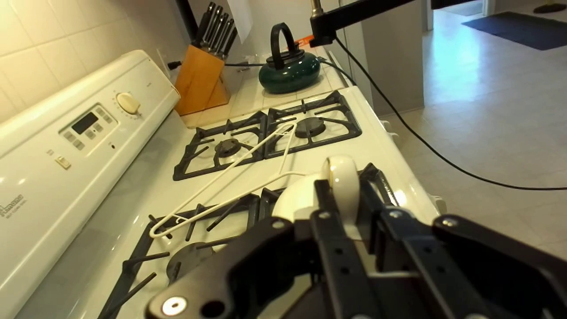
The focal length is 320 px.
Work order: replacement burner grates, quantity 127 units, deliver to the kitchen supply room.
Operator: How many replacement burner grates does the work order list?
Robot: 127 units
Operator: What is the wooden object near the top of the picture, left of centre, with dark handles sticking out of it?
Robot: A knife block
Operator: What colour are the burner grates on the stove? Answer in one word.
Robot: Black
Operator: The green kettle seen at [290, 73] — depth? Answer in inches. Digits only.
Robot: 46.6
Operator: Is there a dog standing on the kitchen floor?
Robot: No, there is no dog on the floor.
Operator: nearer the camera? the spot at pixel [204, 105] or the stove seen at [372, 145]
Robot: stove seen at [372, 145]
Operator: Estimate the camera's range to the spot at pixel [223, 188]. Answer in inches. Digits only.
Robot: 28.5
